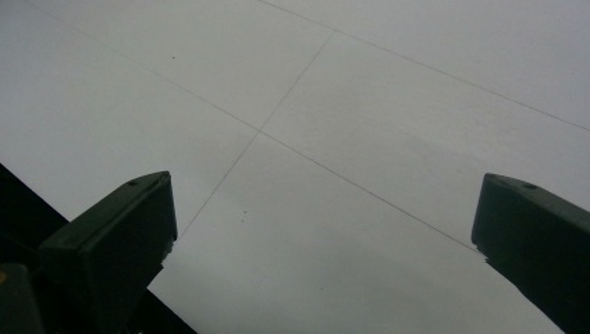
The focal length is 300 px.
Judging by eye, point (380, 34) is 8.2 inches from the camera.
As for point (501, 199) and point (245, 99), the farther away is point (245, 99).
From the viewpoint of this photo, point (223, 156) is 7.4 inches away.
